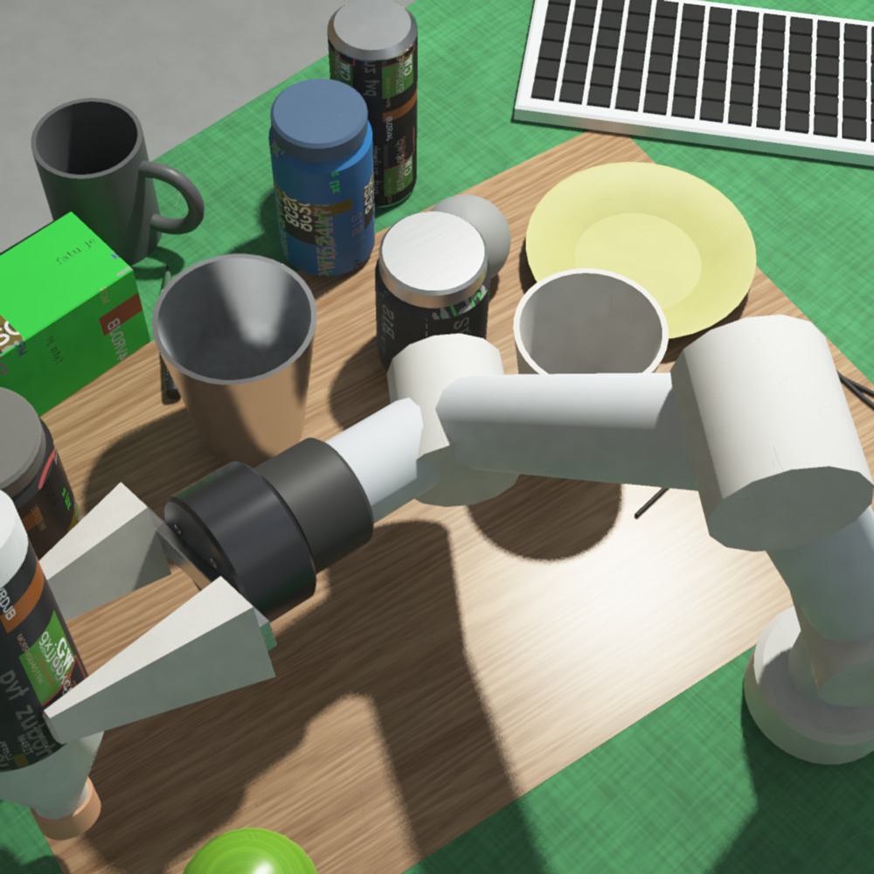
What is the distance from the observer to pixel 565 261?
0.92m

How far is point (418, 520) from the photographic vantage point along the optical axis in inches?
32.58

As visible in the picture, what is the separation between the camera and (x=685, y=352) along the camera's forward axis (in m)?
0.55

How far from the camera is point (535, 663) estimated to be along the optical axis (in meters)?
0.78

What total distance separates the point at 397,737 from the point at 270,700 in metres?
0.07

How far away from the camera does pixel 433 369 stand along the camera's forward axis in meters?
0.73

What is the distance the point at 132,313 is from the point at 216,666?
11.69 inches

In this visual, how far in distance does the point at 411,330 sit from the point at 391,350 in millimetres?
32

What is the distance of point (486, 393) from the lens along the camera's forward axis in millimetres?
681

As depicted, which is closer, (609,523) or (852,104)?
(609,523)

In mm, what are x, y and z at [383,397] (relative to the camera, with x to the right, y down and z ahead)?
(-32, -24, 873)

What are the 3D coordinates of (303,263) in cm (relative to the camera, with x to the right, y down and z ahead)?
(-8.3, -10.8, 90.9)

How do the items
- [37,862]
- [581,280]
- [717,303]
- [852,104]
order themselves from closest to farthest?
[37,862], [581,280], [717,303], [852,104]

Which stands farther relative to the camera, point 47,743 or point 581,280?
point 581,280

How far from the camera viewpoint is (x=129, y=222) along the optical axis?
2.935 feet

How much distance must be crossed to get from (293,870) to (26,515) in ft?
0.75

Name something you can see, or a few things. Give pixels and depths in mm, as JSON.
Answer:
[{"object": "bottle", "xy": [35, 686], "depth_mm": 609}]

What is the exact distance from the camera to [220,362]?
2.791 feet
